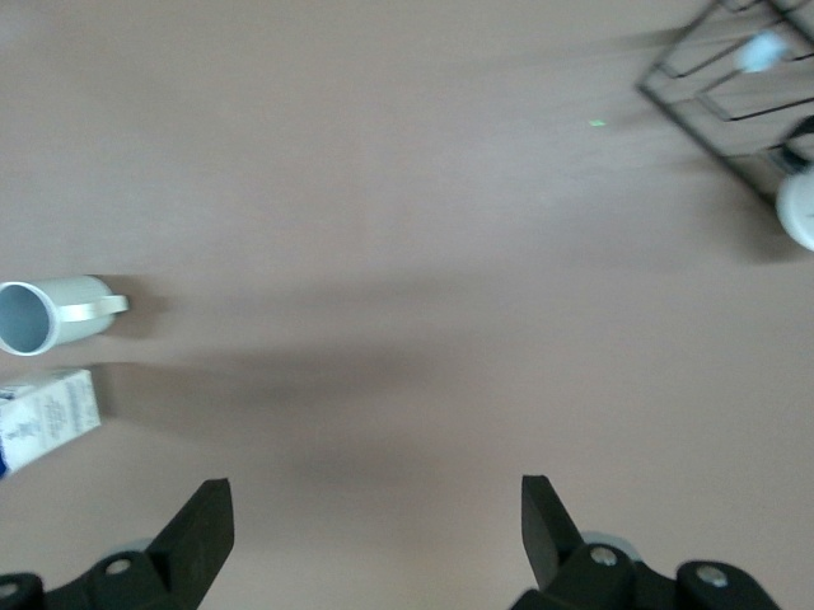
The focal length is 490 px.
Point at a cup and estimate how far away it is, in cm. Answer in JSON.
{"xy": [60, 310], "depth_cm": 52.3}
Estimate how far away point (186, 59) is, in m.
0.54
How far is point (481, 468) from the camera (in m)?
0.59
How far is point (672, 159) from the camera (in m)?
0.50
